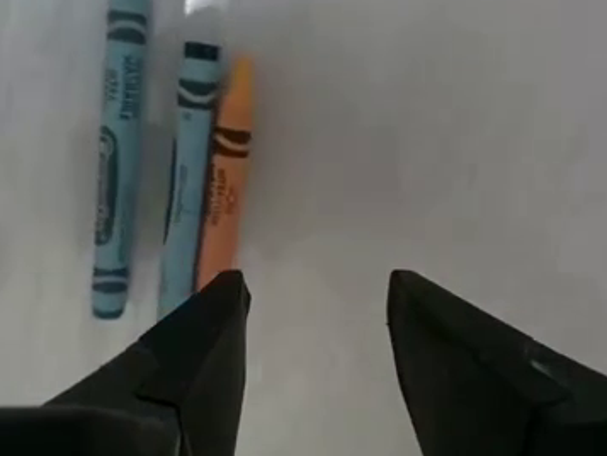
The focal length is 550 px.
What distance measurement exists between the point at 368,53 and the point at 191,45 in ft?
0.145

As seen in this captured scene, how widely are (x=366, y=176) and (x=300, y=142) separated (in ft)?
0.065

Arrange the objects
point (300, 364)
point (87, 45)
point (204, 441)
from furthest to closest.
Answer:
point (300, 364) > point (87, 45) > point (204, 441)

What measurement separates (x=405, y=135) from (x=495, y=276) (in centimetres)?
4.7

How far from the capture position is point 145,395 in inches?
2.39

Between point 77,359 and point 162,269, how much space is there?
40mm

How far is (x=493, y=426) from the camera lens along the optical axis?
0.069 metres

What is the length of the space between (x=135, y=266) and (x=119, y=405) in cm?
9.5

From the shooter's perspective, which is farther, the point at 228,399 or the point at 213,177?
the point at 213,177

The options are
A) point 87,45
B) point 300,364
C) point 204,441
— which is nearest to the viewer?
point 204,441

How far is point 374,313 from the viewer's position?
15.7 cm

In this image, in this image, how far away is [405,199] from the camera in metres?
0.149

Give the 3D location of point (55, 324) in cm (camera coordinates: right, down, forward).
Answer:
(-7.1, 2.7, 15.4)

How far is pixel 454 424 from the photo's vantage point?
0.262 feet

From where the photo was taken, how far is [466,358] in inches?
2.94

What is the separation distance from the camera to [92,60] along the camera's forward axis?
0.135 m

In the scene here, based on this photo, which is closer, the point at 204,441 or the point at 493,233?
the point at 204,441

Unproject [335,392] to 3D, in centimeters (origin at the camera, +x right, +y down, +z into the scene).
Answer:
(0.9, 4.7, 16.3)

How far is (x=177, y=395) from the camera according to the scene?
61 millimetres

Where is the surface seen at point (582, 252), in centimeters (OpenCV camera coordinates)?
(7.5, 0.7, 15.5)

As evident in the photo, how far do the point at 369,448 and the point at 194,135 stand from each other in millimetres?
105

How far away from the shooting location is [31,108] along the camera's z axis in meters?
0.137
